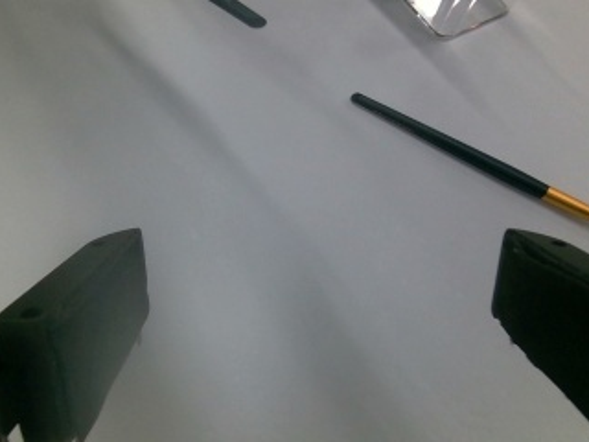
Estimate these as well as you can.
### How far off is pixel (310, 174) from whoever took this picture? Round it.
20 cm

### Estimate the distance from the camera to pixel (422, 174). Round it.
21 cm

### What is the distance between pixel (203, 210) and pixel (422, 174), measured point to point? Round it.
11 cm

### depth from camera for pixel (497, 129)
Round it.
22 cm

### Give the depth of pixel (461, 411) relative to the camera. Round it.
16 cm

### What's the distance to pixel (203, 210) from the camera position? Round it.
19 cm

### Pixel (497, 129) to pixel (461, 411), how far? Round it.
15 cm

